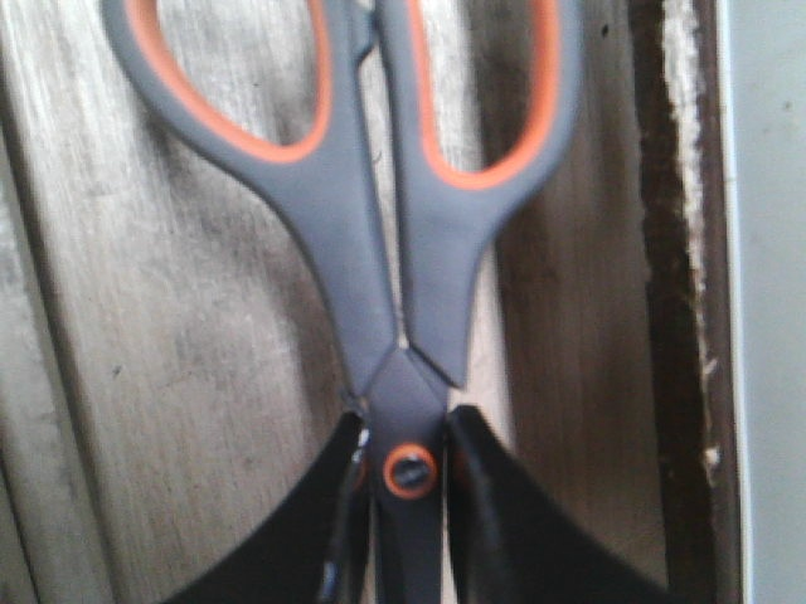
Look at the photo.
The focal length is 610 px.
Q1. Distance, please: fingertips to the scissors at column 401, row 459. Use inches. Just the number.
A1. 0.5

